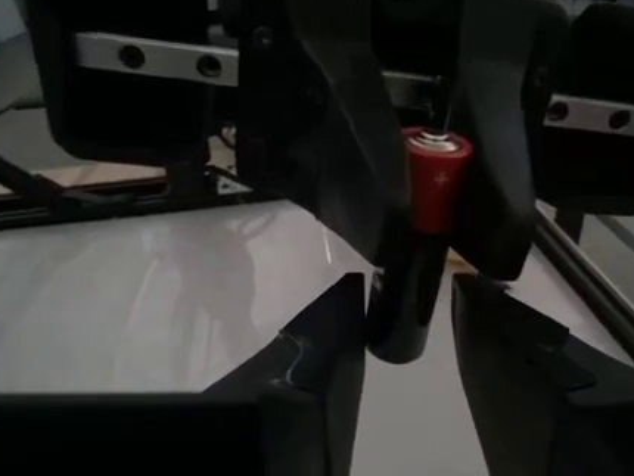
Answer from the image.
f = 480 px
Input: In the image, does the red-and-black battery at (x=404, y=292) appear up or down from the red end cap at (x=437, y=161)? Answer in JSON.
Output: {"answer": "down"}
Input: In this wrist photo, which way must the red end cap at (x=437, y=161) be shifted sideways to sit at the horizontal centre? Answer in JSON.
Output: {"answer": "left"}
